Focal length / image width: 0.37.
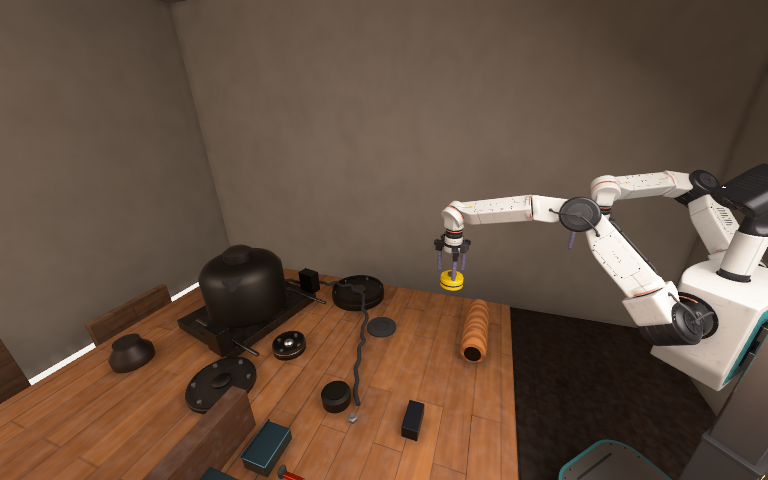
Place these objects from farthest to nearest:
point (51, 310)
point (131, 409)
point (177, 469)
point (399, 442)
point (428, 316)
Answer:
point (51, 310) > point (428, 316) > point (131, 409) > point (399, 442) > point (177, 469)

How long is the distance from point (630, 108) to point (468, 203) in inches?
73.55

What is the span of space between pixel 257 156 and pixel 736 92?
3821mm

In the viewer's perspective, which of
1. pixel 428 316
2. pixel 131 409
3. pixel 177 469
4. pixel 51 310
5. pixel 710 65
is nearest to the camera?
pixel 177 469

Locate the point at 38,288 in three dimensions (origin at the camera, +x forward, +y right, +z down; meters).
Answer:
(2.270, -2.600, 0.365)

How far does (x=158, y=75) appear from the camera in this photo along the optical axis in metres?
2.898

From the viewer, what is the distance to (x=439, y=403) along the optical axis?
1.132 m

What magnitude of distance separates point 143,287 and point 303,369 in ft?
8.642

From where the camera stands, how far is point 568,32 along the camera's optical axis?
203.4 cm

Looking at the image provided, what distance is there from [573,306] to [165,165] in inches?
164.11

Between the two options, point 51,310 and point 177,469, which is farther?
point 51,310

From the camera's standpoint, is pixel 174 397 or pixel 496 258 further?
pixel 496 258

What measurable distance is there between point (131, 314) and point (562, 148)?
334.5cm

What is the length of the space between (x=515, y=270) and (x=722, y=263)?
6.396 feet

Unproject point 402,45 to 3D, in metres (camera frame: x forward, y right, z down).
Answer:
(2.393, 0.147, -1.543)

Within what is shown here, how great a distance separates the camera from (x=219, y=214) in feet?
12.235

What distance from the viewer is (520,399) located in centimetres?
201.2

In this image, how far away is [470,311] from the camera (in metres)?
1.482

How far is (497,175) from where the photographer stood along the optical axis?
252.6cm

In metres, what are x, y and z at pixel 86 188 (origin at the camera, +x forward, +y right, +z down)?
(2.475, -2.441, -0.423)

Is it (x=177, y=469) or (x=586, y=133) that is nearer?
(x=177, y=469)

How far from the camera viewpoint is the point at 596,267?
2.543 metres

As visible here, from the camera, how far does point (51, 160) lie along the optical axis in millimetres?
2261
